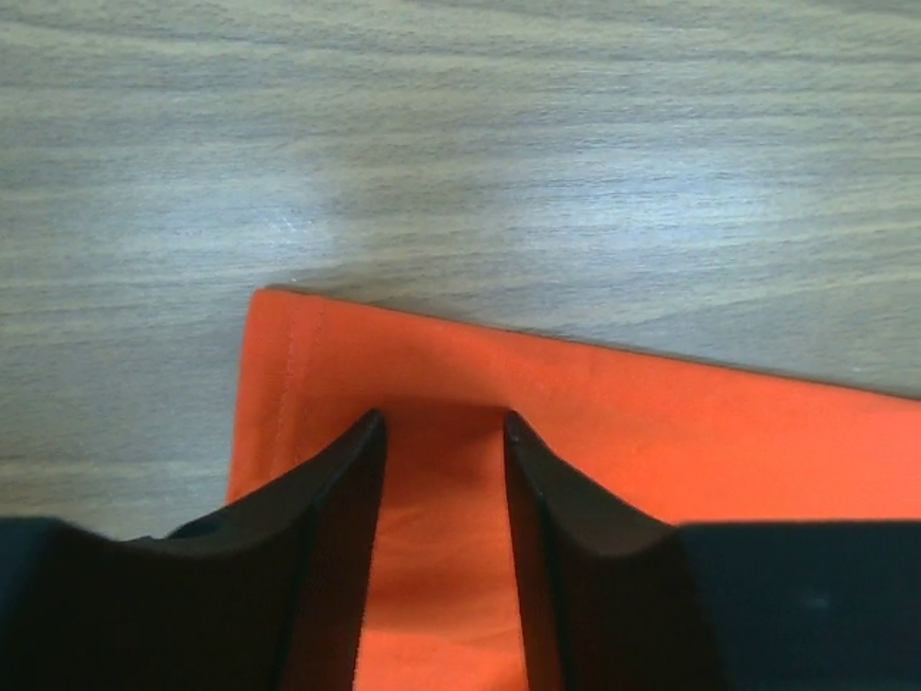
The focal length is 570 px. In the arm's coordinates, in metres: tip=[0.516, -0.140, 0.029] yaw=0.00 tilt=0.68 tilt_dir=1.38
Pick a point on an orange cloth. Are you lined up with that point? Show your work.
Orange cloth: pixel (698, 442)
Going straight down, the gripper lands at: (438, 419)
Error right in the picture ≈ 0.075 m
Error up in the picture ≈ -0.011 m
Picture right, in the arm's axes = (cos(yaw), sin(yaw)) = (cos(0.00), sin(0.00)) = (1.000, 0.000)
Picture up, in the arm's axes = (-sin(yaw), cos(yaw)) = (0.000, 1.000)
Move = error right * picture right + error up * picture up = 0.075 * (1.000, 0.000) + (-0.011) * (0.000, 1.000) = (0.075, -0.011) m
New position = tip + move = (0.516, -0.140) + (0.075, -0.011) = (0.591, -0.151) m
Length of the move = sqrt(0.075^2 + (-0.011)^2) = 0.076 m
Lined up (within 0.02 m)? 0.076 >= 0.02, so no
